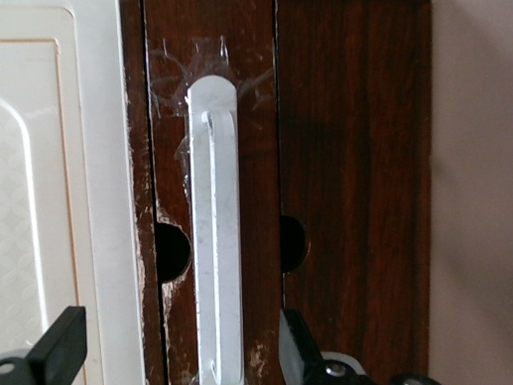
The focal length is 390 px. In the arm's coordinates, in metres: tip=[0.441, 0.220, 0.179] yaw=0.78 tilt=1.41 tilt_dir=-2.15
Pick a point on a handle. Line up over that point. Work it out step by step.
Handle: pixel (211, 97)
Going straight down, the gripper lands: right of the image
Error right in the image ≈ -0.097 m
Error up in the image ≈ 0.067 m
Image right, in the arm's axes = (cos(yaw), sin(yaw)) = (cos(0.78), sin(0.78)) = (0.711, 0.703)
Image up, in the arm's axes = (-sin(yaw), cos(yaw)) = (-0.703, 0.711)
Move = error right · image right + error up · image up = -0.097 · (0.711, 0.703) + 0.067 · (-0.703, 0.711) = (-0.116, -0.021) m
Target = tip + move = (0.441, 0.220) + (-0.116, -0.021) = (0.325, 0.199) m
Length of the move = √((-0.116)² + (-0.021)²) = 0.118 m
Already lined up (within 0.02 m)? 0.118 ≥ 0.02, so no
